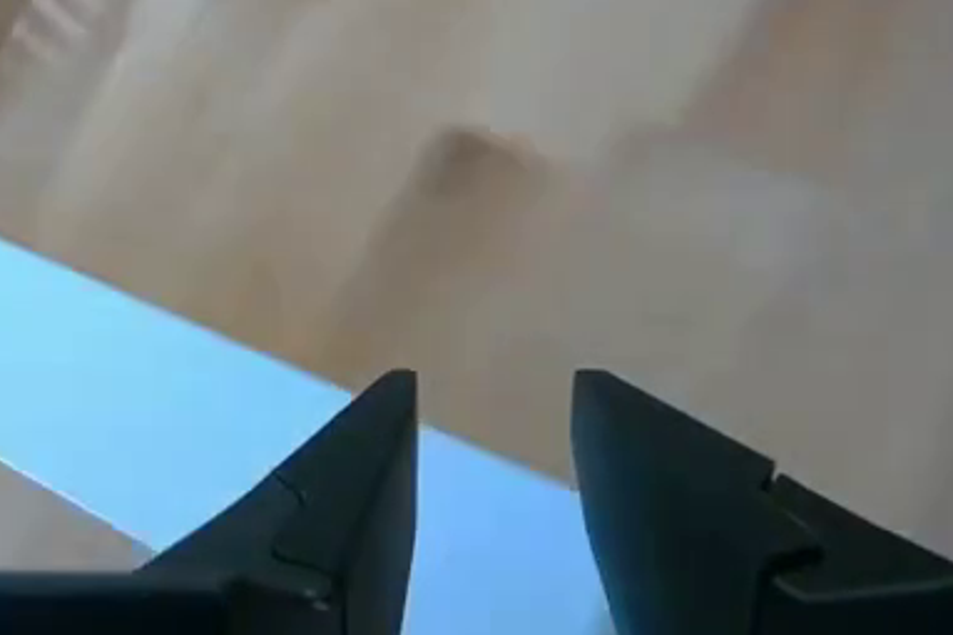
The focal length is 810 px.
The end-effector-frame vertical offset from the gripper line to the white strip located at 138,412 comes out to 0.012 meters down.
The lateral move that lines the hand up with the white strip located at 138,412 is 0.056 meters left.
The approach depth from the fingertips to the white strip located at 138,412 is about 0.019 meters.
